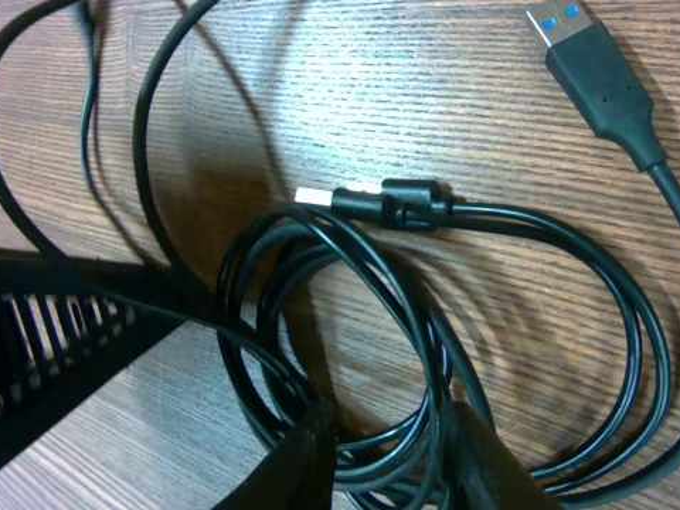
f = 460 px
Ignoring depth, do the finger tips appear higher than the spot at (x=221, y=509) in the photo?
Yes.

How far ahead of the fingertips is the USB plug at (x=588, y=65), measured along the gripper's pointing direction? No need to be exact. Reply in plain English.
Measured along the approach axis, the fingertips are short of the USB plug at (x=588, y=65) by 5cm.

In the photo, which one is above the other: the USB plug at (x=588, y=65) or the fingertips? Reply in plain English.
The USB plug at (x=588, y=65) appears above the fingertips in the photo.

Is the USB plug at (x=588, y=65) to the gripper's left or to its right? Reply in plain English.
The lateral correction needed for the USB plug at (x=588, y=65) is to the right.

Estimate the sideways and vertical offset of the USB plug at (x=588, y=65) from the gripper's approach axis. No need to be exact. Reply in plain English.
To line the gripper up with the USB plug at (x=588, y=65) in its own frame, it should move 5cm to the right and 7cm up.

